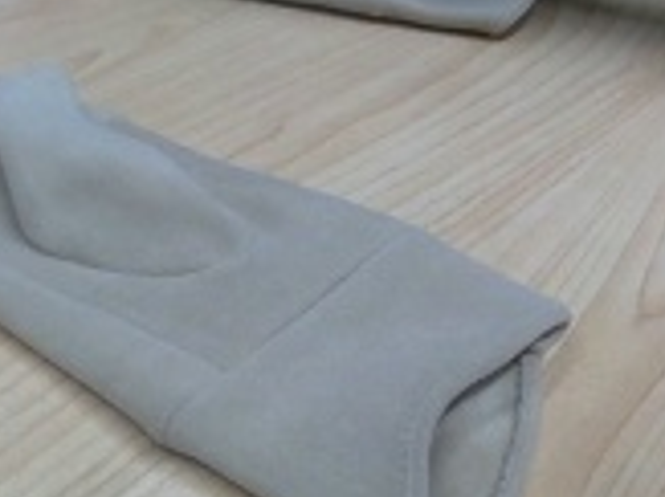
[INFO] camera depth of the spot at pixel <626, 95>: 31.7 centimeters
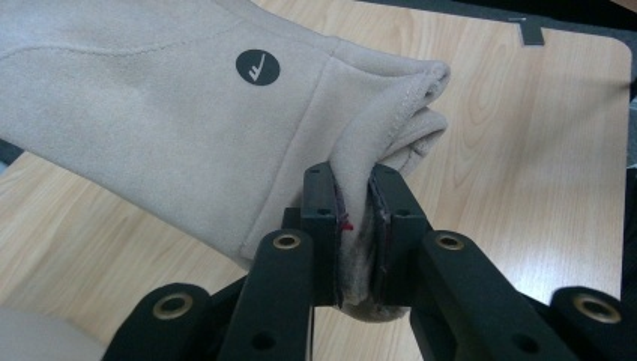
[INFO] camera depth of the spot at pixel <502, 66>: 35.3 centimeters
